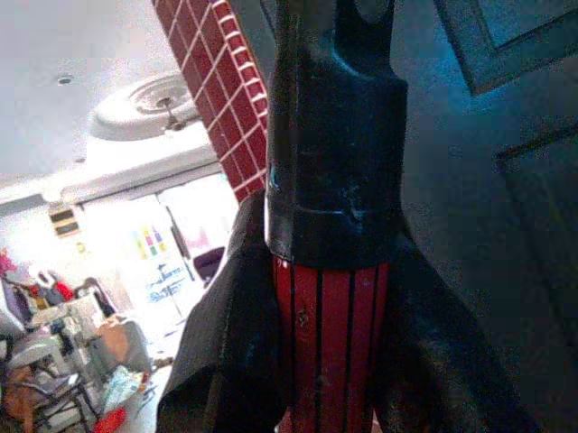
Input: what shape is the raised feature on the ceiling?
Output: round, with stepped rings
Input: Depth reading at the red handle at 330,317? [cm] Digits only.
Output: 6.0
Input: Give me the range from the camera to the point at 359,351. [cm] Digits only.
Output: 6.2
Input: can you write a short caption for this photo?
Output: a gripper holds a striped pole in front of a dark door, with a bright, cluttered room behind.
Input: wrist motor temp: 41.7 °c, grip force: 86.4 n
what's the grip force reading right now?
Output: the grip force is reading 86.4 n.
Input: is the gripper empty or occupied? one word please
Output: occupied
